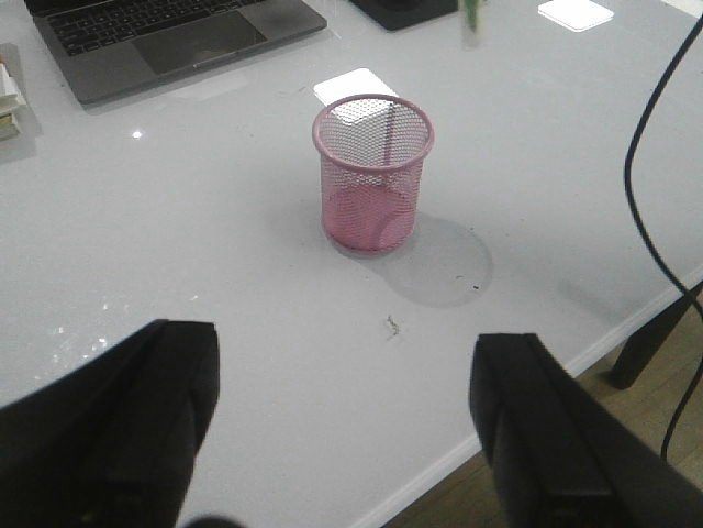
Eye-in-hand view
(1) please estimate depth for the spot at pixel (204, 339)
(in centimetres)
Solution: Around 10.5 centimetres.
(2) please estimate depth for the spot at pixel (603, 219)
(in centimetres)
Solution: Around 47.1 centimetres.
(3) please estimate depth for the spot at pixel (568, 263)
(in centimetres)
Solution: Around 44.0 centimetres.
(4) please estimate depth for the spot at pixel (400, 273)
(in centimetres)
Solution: Around 43.2 centimetres.
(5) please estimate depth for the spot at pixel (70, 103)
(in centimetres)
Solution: Around 57.1 centimetres.
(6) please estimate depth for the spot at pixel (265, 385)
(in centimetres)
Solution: Around 37.0 centimetres.
